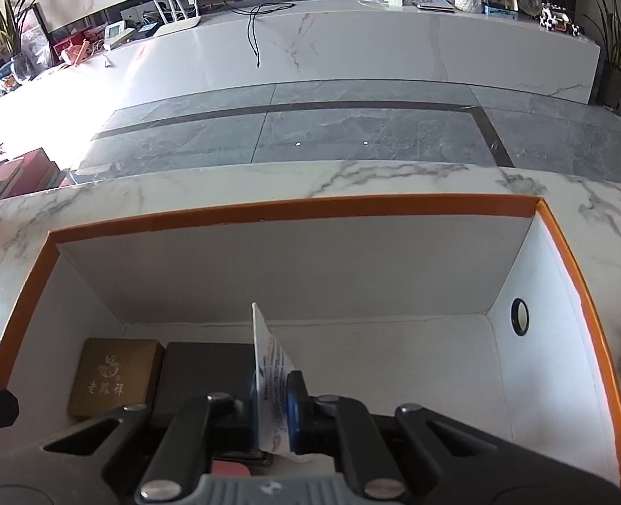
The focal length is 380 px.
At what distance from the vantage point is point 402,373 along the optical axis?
237 millimetres

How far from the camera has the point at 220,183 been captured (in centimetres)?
39.5

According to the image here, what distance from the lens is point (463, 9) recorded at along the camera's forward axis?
1.208m

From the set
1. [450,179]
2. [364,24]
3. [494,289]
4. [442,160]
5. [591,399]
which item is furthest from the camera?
[364,24]

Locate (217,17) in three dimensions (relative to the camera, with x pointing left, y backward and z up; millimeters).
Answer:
(361, -1343, 1003)

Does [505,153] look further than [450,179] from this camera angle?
Yes

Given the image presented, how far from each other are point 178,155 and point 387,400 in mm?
1184

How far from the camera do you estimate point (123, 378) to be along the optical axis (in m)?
0.204

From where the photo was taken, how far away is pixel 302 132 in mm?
1198

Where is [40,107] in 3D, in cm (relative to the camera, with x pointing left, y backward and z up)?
(136.5, -150.3, 80.2)

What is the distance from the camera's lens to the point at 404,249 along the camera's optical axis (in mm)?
209

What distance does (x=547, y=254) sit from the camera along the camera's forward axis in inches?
6.79

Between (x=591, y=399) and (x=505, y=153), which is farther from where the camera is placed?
(x=505, y=153)

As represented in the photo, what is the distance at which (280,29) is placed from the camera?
1.291m

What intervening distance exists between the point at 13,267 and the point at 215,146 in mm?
935

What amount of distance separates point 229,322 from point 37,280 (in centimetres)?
13.8

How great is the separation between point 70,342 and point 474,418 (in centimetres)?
27.0

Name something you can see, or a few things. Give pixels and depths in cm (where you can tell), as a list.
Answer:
- dark flat box (200,374): 21.6 cm
- thin white printed packet (273,374)
- brown gift box (113,377): 20.5 cm
- orange storage box (42,263): 19.1 cm
